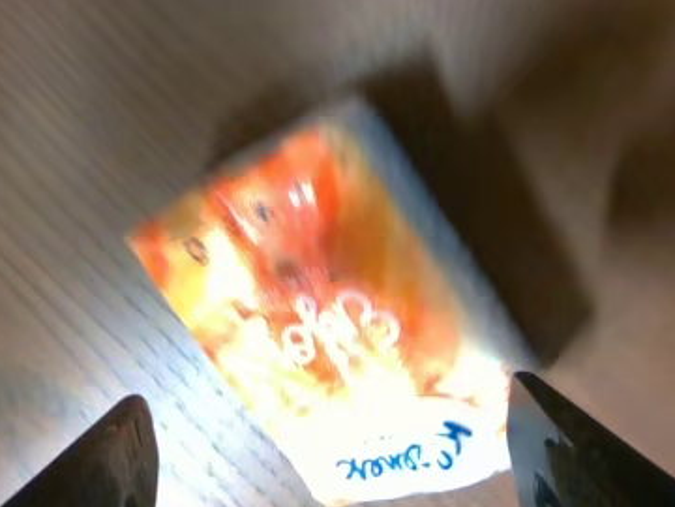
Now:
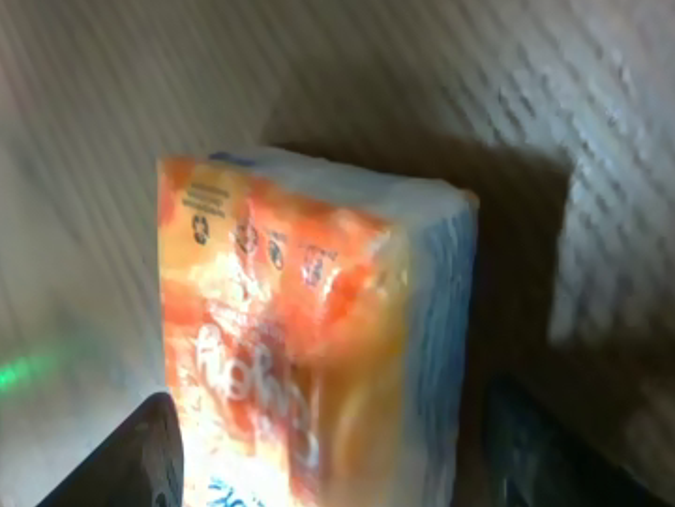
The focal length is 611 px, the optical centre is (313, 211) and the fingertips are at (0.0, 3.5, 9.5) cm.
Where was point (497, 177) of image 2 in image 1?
[380, 98]
